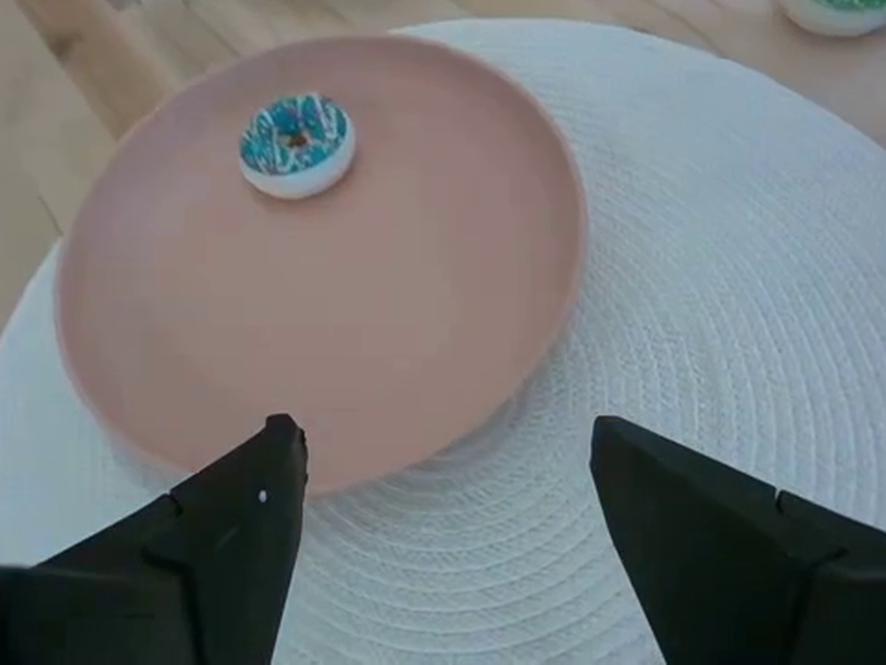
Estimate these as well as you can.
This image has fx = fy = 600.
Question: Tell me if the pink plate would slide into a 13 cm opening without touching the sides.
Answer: no

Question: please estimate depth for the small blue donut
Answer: 24.0 cm

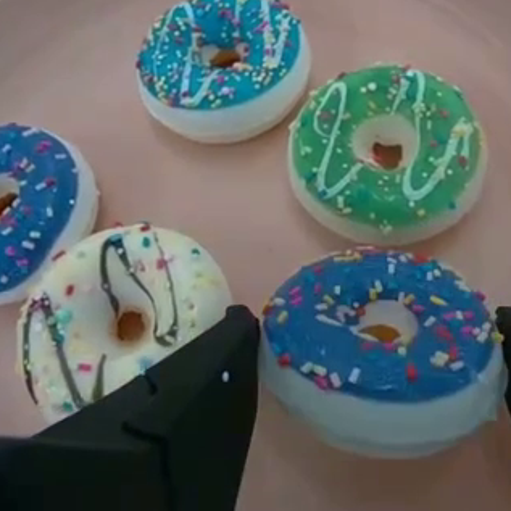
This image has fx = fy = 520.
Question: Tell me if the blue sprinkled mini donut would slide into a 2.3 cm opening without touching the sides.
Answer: no

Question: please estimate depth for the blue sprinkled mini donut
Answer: 9.5 cm

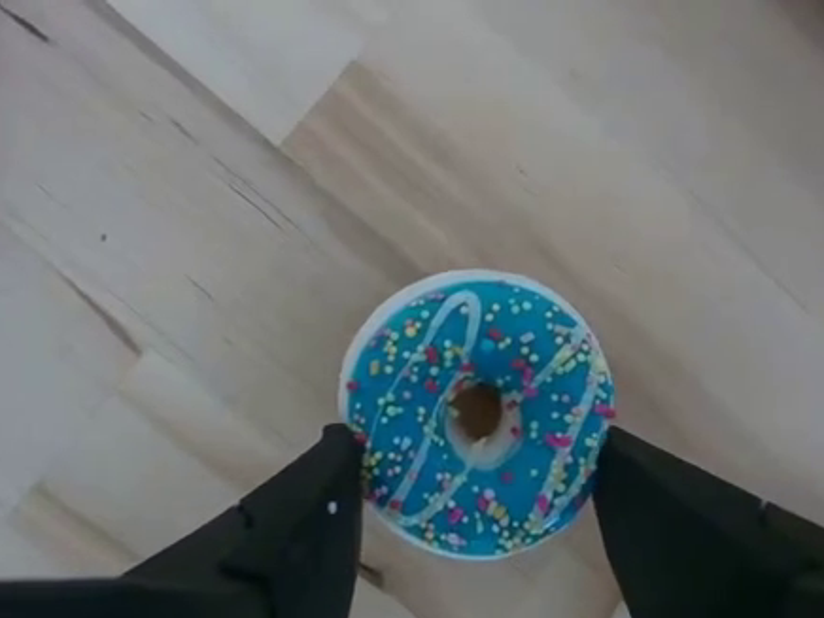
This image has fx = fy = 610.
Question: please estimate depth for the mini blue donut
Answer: 9.5 cm

